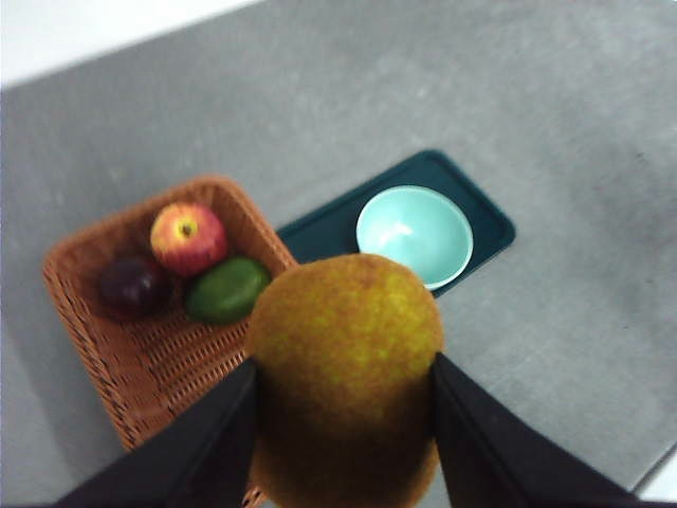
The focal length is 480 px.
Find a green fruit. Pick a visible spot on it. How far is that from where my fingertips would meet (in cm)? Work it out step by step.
Where the fingertips would meet: pixel (350, 370), depth: about 12.3 cm
Green fruit: pixel (226, 289), depth: about 44.3 cm
Forward = object depth - fingertip depth = 44.3 - 12.3 = 32.0 cm
Right of the fingertips: about -11.1 cm
Down from the fingertips: about 0.2 cm
Straight-line distance = sqrt(forward^2 + right^2 + down^2) = sqrt(32.0^2 + (-11.1)^2 + 0.2^2) = 33.9 cm
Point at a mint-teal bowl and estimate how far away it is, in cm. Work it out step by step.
Position in the image: (414, 233)
Edge pixels: (366, 203), (470, 261)
Span in pixels = sqrt((470 - 366)^2 + (261 - 203)^2) = 119 px
Physical span: about 12.3 cm
Distance from the camera = focal length * physical span / span in pixels = 480 * 12.3 / 119 = 49.6 cm
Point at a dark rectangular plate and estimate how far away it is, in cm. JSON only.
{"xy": [481, 212], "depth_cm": 58.7}
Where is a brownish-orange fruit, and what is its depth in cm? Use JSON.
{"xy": [344, 360], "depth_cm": 10.3}
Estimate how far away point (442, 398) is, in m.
0.103
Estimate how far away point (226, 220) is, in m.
0.505
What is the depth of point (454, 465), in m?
0.098
